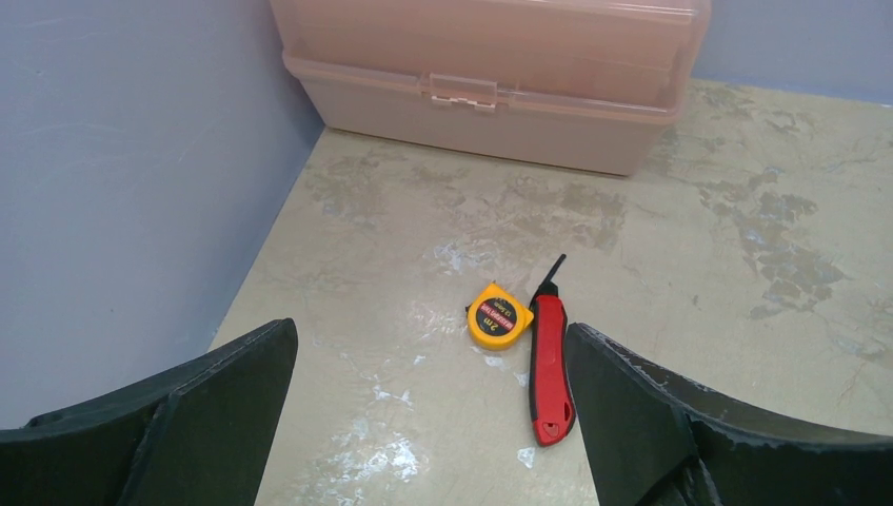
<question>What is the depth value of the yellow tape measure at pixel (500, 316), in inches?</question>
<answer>Roughly 18 in from the viewpoint.</answer>
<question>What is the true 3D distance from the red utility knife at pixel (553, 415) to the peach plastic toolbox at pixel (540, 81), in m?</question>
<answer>roughly 0.31 m</answer>
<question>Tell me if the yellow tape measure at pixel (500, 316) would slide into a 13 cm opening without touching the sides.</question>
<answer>Yep</answer>
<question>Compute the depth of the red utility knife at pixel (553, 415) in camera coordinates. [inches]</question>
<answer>Estimated at 16 in.</answer>
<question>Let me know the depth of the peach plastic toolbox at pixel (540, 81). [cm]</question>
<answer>Roughly 44 cm from the viewpoint.</answer>
